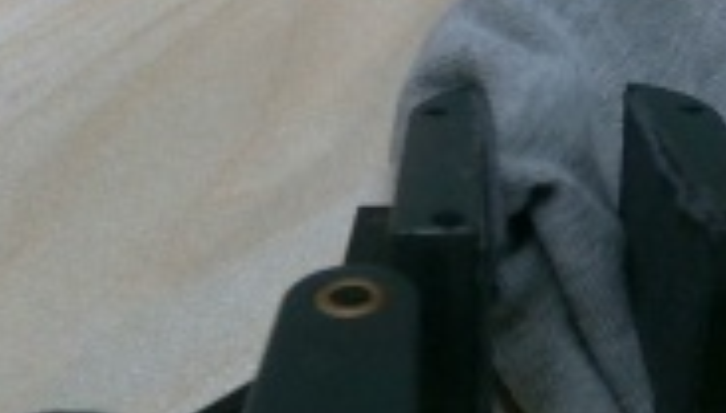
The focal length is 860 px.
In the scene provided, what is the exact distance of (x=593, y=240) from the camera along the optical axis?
0.302ft

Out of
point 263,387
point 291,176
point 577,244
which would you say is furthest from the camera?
point 291,176

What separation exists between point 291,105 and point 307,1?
0.063ft

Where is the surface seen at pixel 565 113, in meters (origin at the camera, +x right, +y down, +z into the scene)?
(0.024, -0.011, 0.099)

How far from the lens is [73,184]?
121mm

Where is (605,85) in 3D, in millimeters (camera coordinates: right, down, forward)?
(31, -15, 105)

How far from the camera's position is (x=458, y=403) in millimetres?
78

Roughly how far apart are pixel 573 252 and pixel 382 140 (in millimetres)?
37

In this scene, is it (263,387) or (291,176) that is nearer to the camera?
(263,387)

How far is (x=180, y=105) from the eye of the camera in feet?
0.415

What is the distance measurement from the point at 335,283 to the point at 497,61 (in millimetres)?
42

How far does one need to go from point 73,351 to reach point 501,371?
2.06 inches

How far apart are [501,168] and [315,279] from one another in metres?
0.031

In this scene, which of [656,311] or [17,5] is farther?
[17,5]

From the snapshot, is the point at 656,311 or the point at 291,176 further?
the point at 291,176

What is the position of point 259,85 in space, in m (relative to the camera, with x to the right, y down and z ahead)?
(-0.015, -0.018, 0.128)

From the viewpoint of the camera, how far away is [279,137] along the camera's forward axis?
12.4 centimetres

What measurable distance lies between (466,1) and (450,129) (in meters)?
0.030

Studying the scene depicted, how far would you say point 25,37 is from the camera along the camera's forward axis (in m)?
0.132

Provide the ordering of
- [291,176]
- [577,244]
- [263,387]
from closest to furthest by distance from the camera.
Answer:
1. [263,387]
2. [577,244]
3. [291,176]

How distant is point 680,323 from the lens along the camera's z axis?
0.076m

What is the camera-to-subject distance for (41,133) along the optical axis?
12.5cm

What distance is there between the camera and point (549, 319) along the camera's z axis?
3.62 inches
